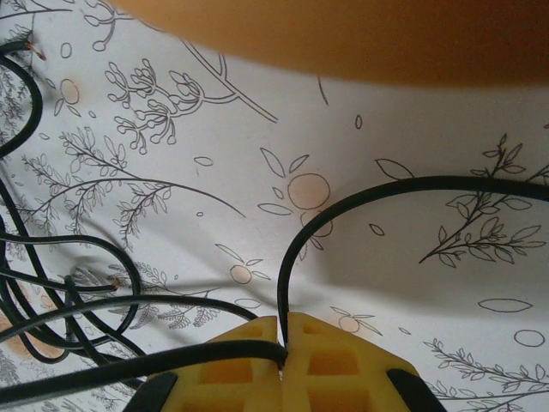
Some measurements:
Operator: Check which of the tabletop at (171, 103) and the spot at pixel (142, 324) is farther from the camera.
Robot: The spot at pixel (142, 324).
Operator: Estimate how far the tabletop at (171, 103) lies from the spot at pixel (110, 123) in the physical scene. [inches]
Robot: Straight line: 1 inch.
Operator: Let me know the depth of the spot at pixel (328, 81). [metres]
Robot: 0.08 metres or so.
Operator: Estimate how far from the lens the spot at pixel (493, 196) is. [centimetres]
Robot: 8 centimetres or so.
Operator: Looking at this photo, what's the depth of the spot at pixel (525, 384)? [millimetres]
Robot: Estimated at 91 millimetres.
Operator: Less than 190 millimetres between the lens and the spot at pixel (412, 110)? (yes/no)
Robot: yes
